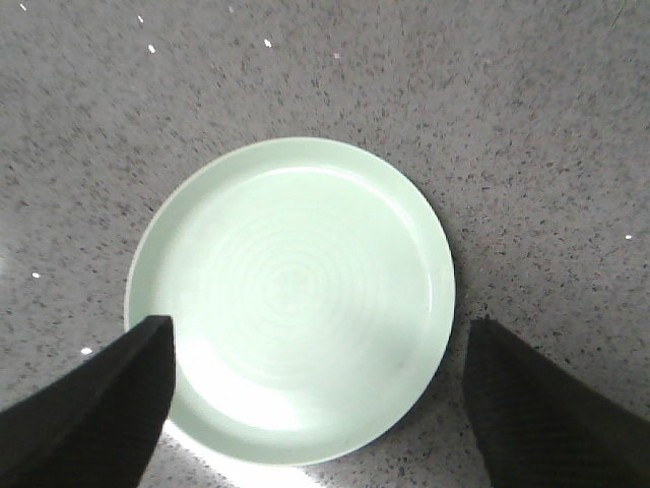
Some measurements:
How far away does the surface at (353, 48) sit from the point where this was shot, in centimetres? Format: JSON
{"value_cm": 35.8}
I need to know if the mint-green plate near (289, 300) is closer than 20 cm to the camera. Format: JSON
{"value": false}
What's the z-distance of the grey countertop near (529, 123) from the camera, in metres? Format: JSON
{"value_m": 0.321}
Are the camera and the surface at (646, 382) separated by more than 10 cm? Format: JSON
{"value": true}
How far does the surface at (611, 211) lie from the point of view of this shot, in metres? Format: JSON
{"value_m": 0.294}
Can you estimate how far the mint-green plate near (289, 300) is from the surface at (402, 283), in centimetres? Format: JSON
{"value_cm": 6.7}
